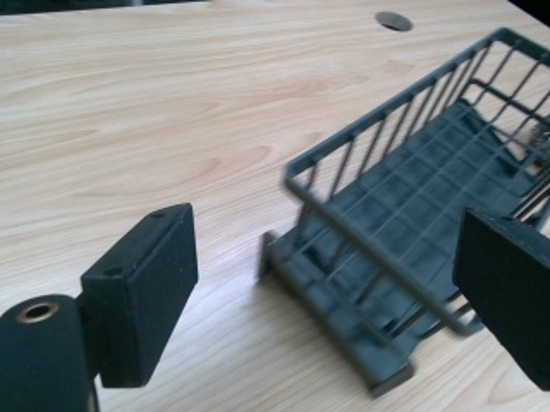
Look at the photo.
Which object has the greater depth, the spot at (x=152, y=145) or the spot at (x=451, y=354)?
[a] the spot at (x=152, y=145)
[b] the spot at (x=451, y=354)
a
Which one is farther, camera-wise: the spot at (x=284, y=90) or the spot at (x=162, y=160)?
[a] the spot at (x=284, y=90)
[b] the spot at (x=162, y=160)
a
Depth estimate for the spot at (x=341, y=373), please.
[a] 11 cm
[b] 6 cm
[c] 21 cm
c
